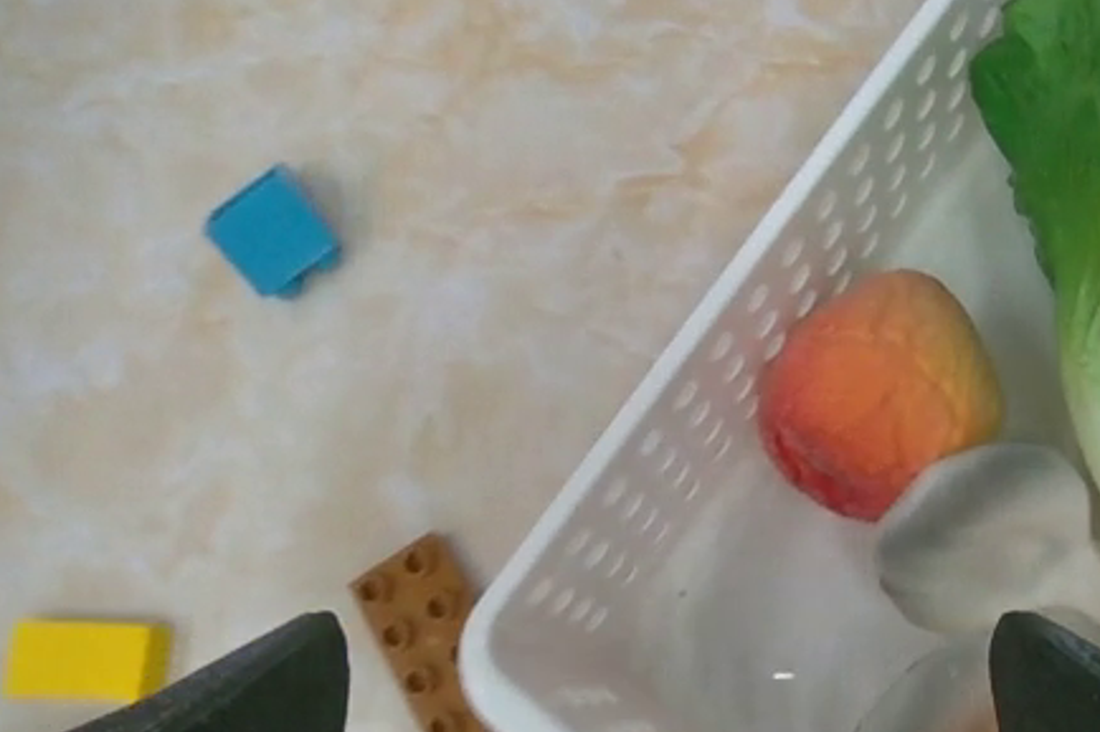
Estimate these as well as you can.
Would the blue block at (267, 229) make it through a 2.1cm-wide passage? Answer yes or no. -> No.
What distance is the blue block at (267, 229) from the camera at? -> Roughly 35.7cm from the viewpoint.
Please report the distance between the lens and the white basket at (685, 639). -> It's about 32.6cm away.
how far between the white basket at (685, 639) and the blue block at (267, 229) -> 19.1cm
